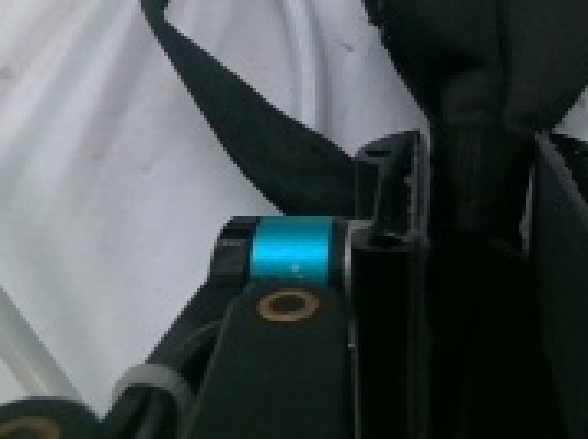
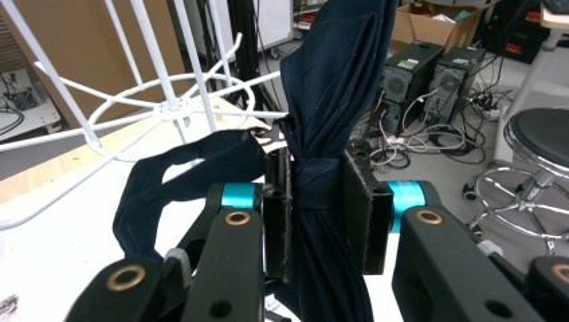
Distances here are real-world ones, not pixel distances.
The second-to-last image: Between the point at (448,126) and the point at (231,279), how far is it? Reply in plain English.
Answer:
The point at (231,279) and the point at (448,126) sit about 3.5 centimetres from each other.
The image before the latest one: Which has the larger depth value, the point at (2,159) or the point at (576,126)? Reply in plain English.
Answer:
Between the point at (2,159) and the point at (576,126), the object deeper in the scene is the point at (2,159).
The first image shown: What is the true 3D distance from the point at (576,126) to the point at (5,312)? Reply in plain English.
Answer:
Measured point to point, the point at (576,126) and the point at (5,312) are 10.3 centimetres apart.
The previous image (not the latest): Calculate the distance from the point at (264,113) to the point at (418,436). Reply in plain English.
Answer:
The 3D distance between the point at (264,113) and the point at (418,436) comes to 5.8 centimetres.
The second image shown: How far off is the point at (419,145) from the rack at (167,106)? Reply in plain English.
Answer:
The rack at (167,106) and the point at (419,145) sit about 148.5 centimetres from each other.
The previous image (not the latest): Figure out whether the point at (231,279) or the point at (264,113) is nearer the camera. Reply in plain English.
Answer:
Between the point at (264,113) and the point at (231,279), the one more in the foreground is the point at (231,279).
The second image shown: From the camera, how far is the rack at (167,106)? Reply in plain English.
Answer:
The rack at (167,106) has a depth from the camera of 18.2 centimetres.
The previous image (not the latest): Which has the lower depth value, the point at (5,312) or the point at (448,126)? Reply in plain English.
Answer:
Out of the point at (5,312) and the point at (448,126), closest to the camera is the point at (448,126).
